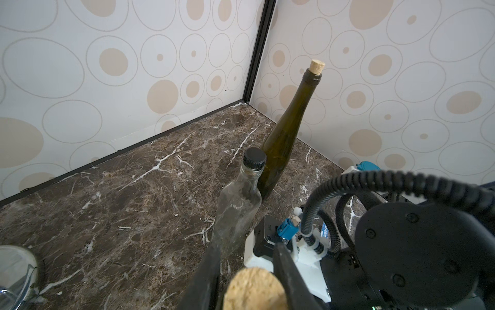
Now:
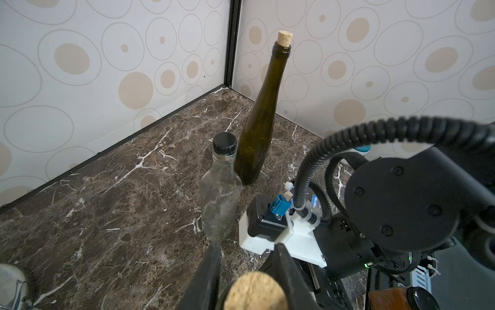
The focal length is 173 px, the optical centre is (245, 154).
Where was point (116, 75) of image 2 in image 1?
[148, 80]
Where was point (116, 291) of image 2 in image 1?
[120, 292]
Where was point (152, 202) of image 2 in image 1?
[165, 205]
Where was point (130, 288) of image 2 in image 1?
[135, 291]
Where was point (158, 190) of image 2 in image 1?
[172, 194]
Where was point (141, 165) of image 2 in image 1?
[157, 167]
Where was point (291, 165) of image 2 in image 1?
[303, 187]
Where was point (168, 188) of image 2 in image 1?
[181, 193]
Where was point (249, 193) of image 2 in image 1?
[260, 210]
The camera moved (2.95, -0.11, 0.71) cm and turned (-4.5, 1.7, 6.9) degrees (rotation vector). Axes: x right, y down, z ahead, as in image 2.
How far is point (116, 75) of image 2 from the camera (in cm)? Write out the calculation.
Same point in image 1: (148, 80)
Lens distortion: small, but non-square pixels can throw off triangulation
Depth by eye ≈ 44.9 cm
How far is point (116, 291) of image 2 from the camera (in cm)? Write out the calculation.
Same point in image 1: (120, 292)
Lens distortion: small, but non-square pixels can throw off triangulation
Depth by eye ≈ 30.7 cm
